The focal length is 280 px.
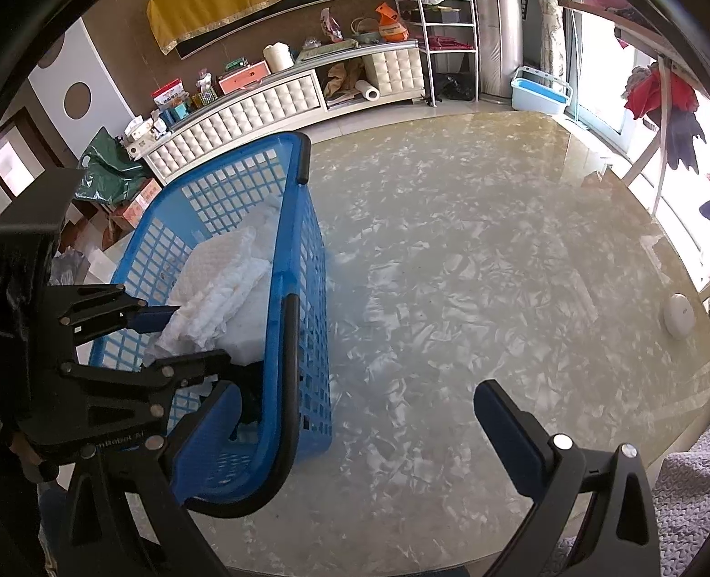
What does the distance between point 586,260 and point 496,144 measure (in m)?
0.23

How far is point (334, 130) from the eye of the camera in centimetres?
129.8

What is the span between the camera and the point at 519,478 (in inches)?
2.36

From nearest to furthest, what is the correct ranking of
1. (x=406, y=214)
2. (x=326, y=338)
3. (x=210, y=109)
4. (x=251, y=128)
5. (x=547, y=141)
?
(x=326, y=338), (x=406, y=214), (x=547, y=141), (x=210, y=109), (x=251, y=128)

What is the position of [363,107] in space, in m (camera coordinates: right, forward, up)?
(0.042, 1.308, 1.006)

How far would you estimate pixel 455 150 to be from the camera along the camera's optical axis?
0.35m

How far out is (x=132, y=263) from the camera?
0.592 ft

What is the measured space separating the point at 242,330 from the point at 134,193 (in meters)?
1.73

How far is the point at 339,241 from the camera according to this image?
293 mm

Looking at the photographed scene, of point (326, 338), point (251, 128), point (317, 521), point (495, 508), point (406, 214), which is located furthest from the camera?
point (251, 128)

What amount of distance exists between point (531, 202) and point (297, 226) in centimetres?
28.4

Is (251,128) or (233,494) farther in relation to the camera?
(251,128)

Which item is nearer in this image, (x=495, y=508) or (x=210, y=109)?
(x=495, y=508)

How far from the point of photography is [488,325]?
0.21 meters

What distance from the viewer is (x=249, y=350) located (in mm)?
163

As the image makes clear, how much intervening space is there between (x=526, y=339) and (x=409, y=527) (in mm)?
174

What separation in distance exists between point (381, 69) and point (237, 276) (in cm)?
150.4

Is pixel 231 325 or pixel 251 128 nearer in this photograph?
pixel 231 325

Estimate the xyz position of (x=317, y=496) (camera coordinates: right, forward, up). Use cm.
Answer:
(-2.9, 16.7, -15.7)

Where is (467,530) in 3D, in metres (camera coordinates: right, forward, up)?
(0.080, 0.130, -0.171)

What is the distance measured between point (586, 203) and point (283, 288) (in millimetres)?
374

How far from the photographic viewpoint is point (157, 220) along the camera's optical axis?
215 millimetres

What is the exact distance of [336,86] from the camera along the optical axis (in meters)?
1.30
